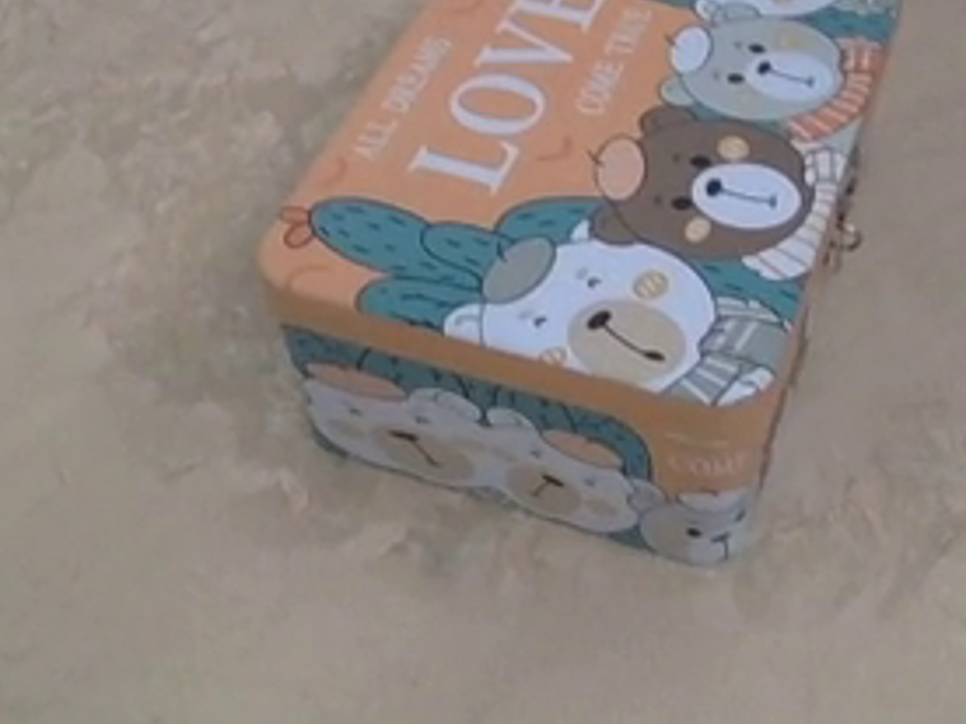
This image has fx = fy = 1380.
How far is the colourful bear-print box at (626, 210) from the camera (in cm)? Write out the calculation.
Real size ≈ 12.9 cm
Edges: (345, 123), (820, 270)
Apparent size = √((820 − 345)² + (270 − 123)²) = 497 px
Depth = focal length × real size / apparent size = 1380 × 12.9 / 497 = 35.8 cm
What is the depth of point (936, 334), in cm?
39.9
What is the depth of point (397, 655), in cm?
34.0
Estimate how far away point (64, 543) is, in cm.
36.6
